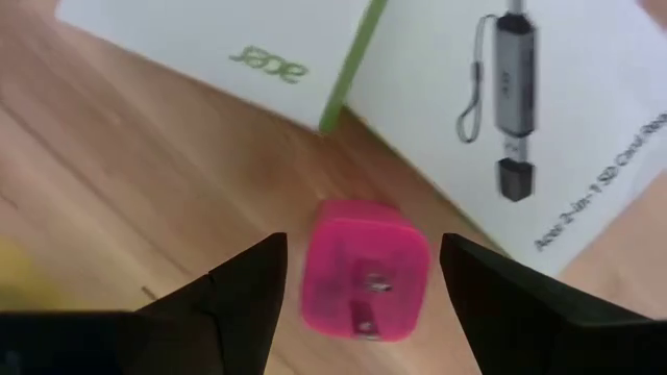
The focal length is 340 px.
[request] how far away is the spot at (267, 285) from the camera in this shot
[reply] 8.5cm
[request] how far away is the spot at (389, 105) from the camera in this shot
[reply] 10.5cm
[request] how far away is the spot at (471, 117) from the camera in this shot
[reply] 10.6cm
[request] how far away is the spot at (467, 26) from the camera in this shot
[reply] 10.2cm
[request] how far away is the spot at (81, 219) from the camera in this shot
[reply] 12.7cm
[request] how far away is the spot at (133, 219) from the camera in this shot
[reply] 12.7cm
[request] Could you work out the distance between the spot at (389, 105) and the spot at (267, 285)?
[reply] 6.4cm
[request] How far away does the spot at (113, 163) sit from the point where this was shot?
[reply] 12.4cm
